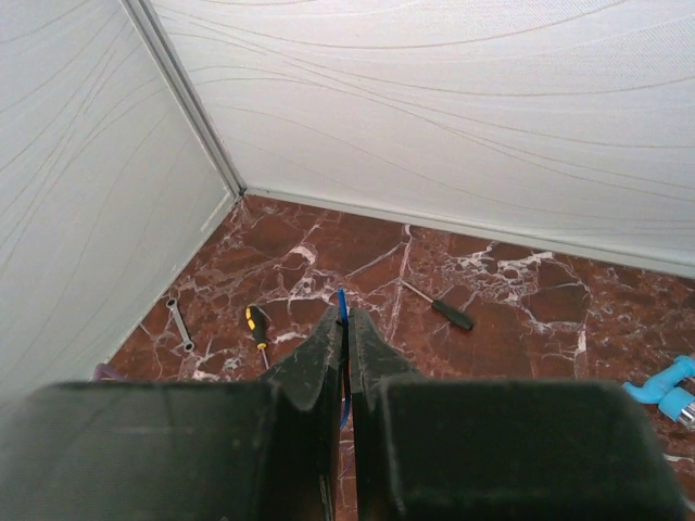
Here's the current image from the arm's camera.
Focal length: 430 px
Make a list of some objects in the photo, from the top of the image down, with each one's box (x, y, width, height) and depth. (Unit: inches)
black screwdriver: [401, 281, 72, 50]; 25.9 in
metal wrench: [166, 298, 28, 54]; 31.9 in
yellow and black screwdriver: [245, 304, 24, 65]; 28.8 in

